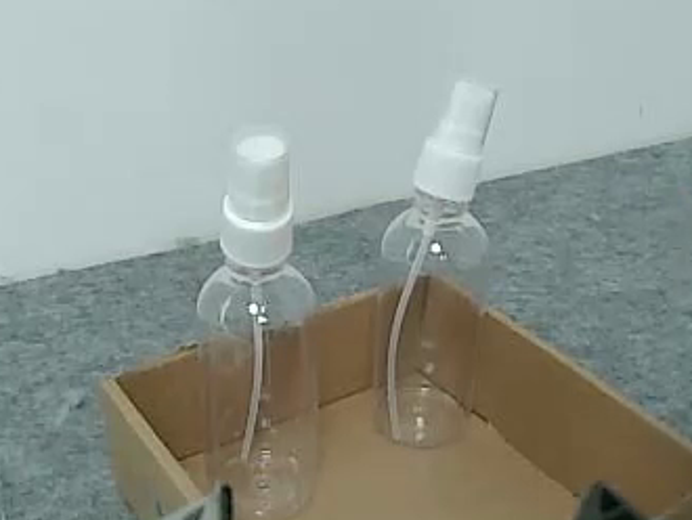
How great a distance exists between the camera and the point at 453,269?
351mm

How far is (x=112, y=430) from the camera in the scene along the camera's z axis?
0.331 m

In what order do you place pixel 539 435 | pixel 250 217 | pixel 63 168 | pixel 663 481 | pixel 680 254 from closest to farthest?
pixel 250 217 < pixel 663 481 < pixel 539 435 < pixel 63 168 < pixel 680 254

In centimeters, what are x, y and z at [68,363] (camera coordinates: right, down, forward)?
(-12.3, 4.6, 41.6)

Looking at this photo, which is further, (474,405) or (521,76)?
(521,76)

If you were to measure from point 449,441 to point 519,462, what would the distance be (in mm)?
29

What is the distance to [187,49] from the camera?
0.470m

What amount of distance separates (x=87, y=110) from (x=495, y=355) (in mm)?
229

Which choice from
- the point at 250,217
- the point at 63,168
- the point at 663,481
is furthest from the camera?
the point at 63,168

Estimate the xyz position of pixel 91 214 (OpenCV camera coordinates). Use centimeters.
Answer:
(-12.9, -2.3, 48.2)

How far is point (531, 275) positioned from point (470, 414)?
129 millimetres

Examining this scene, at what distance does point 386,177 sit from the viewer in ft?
1.853

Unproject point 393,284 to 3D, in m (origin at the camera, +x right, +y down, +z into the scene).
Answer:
(0.018, 0.009, 0.357)

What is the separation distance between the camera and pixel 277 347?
0.309 m

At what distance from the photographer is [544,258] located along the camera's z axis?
517mm

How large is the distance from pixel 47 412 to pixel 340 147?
231mm

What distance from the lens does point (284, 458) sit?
1.096ft

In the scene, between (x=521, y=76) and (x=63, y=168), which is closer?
(x=63, y=168)

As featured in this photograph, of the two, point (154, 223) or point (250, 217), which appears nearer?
point (250, 217)

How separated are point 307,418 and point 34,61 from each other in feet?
0.715

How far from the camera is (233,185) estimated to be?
0.912 ft

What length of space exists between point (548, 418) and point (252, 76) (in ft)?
0.789

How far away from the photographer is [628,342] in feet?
1.476
